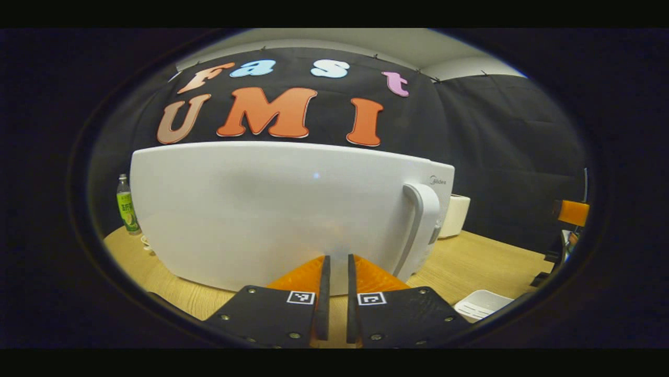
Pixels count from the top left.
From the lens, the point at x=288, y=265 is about 14.0 centimeters away.
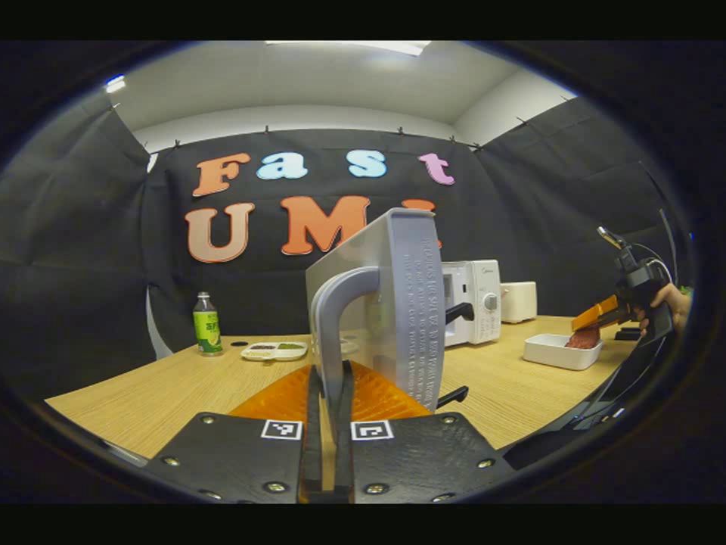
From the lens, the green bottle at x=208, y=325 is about 49.0 centimeters away.
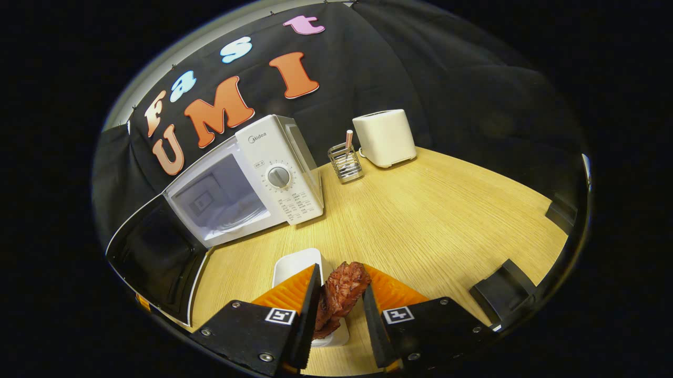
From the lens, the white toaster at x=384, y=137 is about 36.2 centimeters away.
